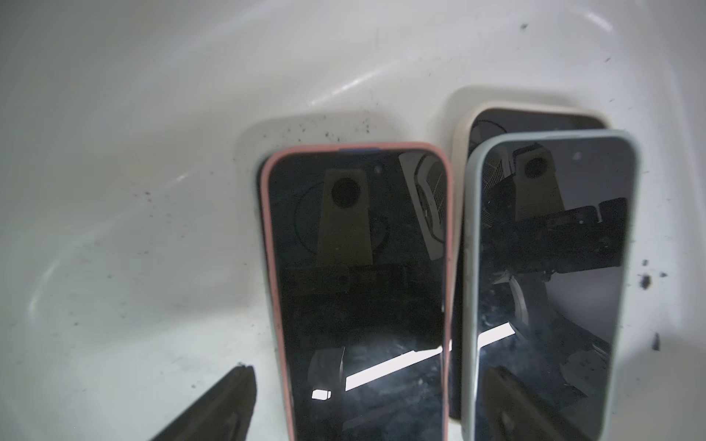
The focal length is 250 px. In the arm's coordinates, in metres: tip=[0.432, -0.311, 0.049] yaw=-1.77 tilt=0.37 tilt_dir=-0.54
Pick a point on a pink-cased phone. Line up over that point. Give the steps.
Pink-cased phone: pixel (355, 286)
Spot straight below the gripper: (355, 345)
Offset right in the picture ≈ 0.001 m
Offset up in the picture ≈ 0.026 m
Picture right, in the arm's axes = (cos(yaw), sin(yaw)) = (cos(-1.77), sin(-1.77)) = (-0.198, -0.980)
Picture up, in the arm's axes = (-sin(yaw), cos(yaw)) = (0.980, -0.198)
Move = offset right × picture right + offset up × picture up = 0.001 × (-0.198, -0.980) + 0.026 × (0.980, -0.198) = (0.025, -0.006) m
Target = tip + move = (0.432, -0.311) + (0.025, -0.006) = (0.457, -0.317) m
Distance to move = √(0.025² + (-0.006)²) = 0.026 m
Lined up to begin with (within 0.02 m)? 0.026 ≥ 0.02, so no
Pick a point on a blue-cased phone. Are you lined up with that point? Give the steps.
Blue-cased phone: pixel (550, 267)
Spot straight below the gripper: (355, 345)
Offset right in the picture ≈ 0.089 m
Offset up in the picture ≈ 0.032 m
Picture right, in the arm's axes = (cos(yaw), sin(yaw)) = (cos(-1.77), sin(-1.77)) = (-0.198, -0.980)
Picture up, in the arm's axes = (-sin(yaw), cos(yaw)) = (0.980, -0.198)
Move = offset right × picture right + offset up × picture up = 0.089 × (-0.198, -0.980) + 0.032 × (0.980, -0.198) = (0.014, -0.094) m
Target = tip + move = (0.432, -0.311) + (0.014, -0.094) = (0.446, -0.405) m
Distance to move = √(0.014² + (-0.094)²) = 0.095 m
Lined up (within 0.02 m)? 0.095 ≥ 0.02, so no
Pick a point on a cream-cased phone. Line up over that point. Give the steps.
Cream-cased phone: pixel (535, 114)
Spot straight below the gripper: (355, 345)
Offset right in the picture ≈ 0.080 m
Offset up in the picture ≈ 0.096 m
Picture right, in the arm's axes = (cos(yaw), sin(yaw)) = (cos(-1.77), sin(-1.77)) = (-0.198, -0.980)
Picture up, in the arm's axes = (-sin(yaw), cos(yaw)) = (0.980, -0.198)
Move = offset right × picture right + offset up × picture up = 0.080 × (-0.198, -0.980) + 0.096 × (0.980, -0.198) = (0.078, -0.097) m
Target = tip + move = (0.432, -0.311) + (0.078, -0.097) = (0.510, -0.408) m
Distance to move = √(0.078² + (-0.097)²) = 0.124 m
Lined up to begin with (within 0.02 m)? 0.124 ≥ 0.02, so no
